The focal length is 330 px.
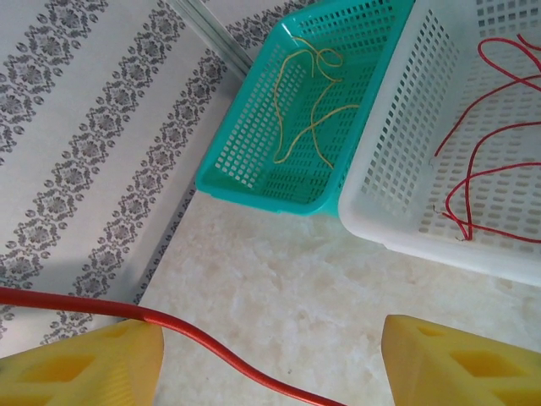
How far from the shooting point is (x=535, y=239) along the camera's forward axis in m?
0.304

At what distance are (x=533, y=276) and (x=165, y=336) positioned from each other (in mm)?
535

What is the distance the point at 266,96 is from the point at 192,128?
0.257 meters

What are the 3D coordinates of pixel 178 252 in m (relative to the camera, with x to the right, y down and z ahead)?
(-0.181, 0.091, 0.656)

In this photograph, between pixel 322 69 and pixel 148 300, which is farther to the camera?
pixel 148 300

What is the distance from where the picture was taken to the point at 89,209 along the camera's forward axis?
64.3 centimetres

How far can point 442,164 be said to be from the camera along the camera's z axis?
1.284 ft

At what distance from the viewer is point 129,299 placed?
0.729 meters

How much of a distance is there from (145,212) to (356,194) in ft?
1.736

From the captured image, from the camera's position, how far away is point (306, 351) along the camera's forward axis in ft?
1.328

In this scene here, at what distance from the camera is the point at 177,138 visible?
747 millimetres

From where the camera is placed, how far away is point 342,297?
40.6cm

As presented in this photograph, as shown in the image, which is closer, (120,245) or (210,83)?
(120,245)

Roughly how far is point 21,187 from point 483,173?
2.257ft

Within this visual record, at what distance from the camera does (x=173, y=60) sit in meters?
0.710

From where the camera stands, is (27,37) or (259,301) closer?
(259,301)

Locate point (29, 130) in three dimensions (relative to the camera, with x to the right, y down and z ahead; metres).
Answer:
(-0.409, -0.128, 0.557)

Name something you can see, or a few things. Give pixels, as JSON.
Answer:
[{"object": "red wire", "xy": [211, 348]}]
